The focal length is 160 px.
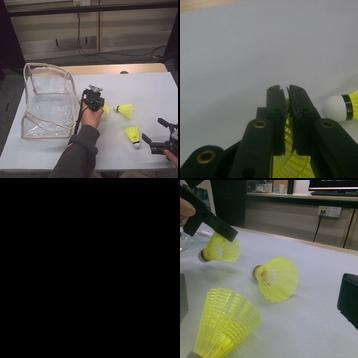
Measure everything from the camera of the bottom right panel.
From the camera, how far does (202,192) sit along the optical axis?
36.2cm

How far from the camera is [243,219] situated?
142.8cm

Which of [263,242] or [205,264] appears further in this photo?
[263,242]

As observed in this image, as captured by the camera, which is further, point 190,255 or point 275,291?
point 190,255

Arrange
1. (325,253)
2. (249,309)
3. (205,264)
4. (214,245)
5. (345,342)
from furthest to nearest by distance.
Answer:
(325,253)
(205,264)
(214,245)
(345,342)
(249,309)

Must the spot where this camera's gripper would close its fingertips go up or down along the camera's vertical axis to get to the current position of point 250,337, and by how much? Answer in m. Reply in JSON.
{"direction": "down", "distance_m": 0.069}

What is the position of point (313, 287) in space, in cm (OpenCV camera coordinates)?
(7.2, 3.0, 27.9)

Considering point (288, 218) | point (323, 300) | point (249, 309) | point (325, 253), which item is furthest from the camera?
point (288, 218)

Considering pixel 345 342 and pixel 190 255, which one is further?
pixel 190 255

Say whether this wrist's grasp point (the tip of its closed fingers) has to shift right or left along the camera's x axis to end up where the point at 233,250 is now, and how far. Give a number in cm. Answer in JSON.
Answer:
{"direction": "left", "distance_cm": 6.0}

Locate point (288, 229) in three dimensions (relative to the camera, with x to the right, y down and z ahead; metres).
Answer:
(0.181, -0.393, 1.631)

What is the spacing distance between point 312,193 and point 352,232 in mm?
499

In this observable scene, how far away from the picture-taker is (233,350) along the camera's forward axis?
16.0 cm

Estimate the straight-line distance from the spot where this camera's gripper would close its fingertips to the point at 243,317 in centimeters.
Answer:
5.6

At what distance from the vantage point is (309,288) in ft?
0.896

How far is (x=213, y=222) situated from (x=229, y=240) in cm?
4.5

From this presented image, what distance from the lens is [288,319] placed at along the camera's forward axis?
0.678ft

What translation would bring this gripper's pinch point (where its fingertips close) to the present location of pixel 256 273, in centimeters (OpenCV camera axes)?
(-1.4, 0.1, 13.9)

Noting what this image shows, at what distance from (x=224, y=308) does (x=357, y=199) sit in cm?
142.9

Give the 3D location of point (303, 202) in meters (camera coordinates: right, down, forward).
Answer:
(0.298, -0.585, 1.465)

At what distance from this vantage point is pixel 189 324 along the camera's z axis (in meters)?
0.183

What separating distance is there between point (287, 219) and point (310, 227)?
241 mm

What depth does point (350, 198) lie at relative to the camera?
129.2 cm

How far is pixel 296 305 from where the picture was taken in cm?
23.2

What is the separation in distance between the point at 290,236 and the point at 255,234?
115.7 cm

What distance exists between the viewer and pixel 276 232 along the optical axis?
1.710 meters

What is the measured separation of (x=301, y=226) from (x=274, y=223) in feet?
0.931
